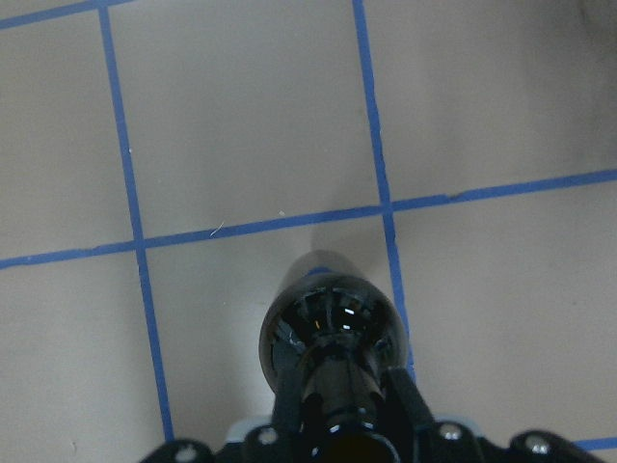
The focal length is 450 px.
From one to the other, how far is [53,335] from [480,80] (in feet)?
1.576

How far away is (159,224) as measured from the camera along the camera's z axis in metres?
0.434

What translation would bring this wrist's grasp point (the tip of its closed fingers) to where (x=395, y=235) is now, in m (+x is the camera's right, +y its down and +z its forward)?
(0.064, -0.053, 0.251)

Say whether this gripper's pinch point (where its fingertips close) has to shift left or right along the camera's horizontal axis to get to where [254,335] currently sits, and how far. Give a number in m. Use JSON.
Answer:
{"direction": "left", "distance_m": 0.069}

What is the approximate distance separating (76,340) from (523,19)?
0.521 meters

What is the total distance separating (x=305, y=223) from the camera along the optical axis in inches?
16.48

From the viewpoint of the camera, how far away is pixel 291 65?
1.359 ft

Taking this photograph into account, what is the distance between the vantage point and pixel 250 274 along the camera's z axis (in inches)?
16.77

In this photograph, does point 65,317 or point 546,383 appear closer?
point 546,383

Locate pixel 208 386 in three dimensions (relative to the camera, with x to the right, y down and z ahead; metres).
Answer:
(-0.103, 0.154, 0.435)

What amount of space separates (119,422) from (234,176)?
273 millimetres

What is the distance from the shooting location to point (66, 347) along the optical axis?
44.9cm

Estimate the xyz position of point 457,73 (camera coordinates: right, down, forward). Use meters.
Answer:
(0.128, -0.139, 0.399)

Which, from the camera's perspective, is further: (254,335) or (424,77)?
(254,335)

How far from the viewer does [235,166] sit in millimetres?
424

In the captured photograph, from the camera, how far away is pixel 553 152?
1.290 feet

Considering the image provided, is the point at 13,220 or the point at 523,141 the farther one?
the point at 13,220

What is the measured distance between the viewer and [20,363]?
45.5 cm

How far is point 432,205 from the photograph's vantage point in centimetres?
40.6

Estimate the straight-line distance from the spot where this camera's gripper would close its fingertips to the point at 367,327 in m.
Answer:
0.049

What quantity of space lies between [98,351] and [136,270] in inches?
3.62

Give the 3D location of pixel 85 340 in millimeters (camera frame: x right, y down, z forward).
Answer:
(-230, 112, 446)

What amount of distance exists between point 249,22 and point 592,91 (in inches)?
12.36

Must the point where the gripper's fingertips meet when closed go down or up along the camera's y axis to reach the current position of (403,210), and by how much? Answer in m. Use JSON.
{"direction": "up", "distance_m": 0.076}

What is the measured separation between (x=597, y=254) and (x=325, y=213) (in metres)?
0.244
